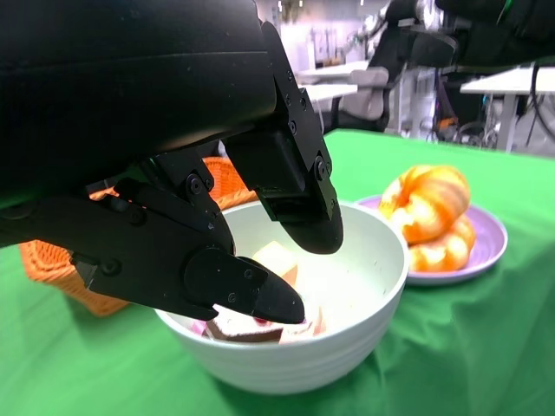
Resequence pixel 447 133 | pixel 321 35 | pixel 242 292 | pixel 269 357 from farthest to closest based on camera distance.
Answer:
pixel 321 35 → pixel 447 133 → pixel 269 357 → pixel 242 292

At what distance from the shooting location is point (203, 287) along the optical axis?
10.3 centimetres

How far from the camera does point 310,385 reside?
0.20 m

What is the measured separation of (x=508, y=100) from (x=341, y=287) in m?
1.59

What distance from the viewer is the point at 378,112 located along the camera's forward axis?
1.87 m

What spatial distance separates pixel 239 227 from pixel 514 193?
1.417 ft

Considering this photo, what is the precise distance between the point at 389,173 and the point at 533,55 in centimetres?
33.9

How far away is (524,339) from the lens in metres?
0.29

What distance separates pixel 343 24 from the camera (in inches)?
196.29

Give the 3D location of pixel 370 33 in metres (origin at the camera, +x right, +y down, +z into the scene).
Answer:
(0.540, -1.085, 2.077)

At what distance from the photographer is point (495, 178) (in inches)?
22.14

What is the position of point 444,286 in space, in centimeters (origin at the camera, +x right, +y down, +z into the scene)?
(16.5, 7.9, 34.4)

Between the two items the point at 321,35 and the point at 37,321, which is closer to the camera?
the point at 37,321

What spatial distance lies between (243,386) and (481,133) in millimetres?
2921

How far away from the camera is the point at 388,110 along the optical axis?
1.89m

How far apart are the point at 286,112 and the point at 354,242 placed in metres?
0.23

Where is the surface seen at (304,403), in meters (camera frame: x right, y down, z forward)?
(0.016, 0.147, 0.255)

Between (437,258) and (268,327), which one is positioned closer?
(268,327)

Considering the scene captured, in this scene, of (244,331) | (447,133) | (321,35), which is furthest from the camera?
(321,35)

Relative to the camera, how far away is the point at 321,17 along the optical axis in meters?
4.92

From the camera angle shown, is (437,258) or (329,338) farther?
(437,258)

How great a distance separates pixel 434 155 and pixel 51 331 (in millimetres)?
685

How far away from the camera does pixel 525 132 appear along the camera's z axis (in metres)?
2.61
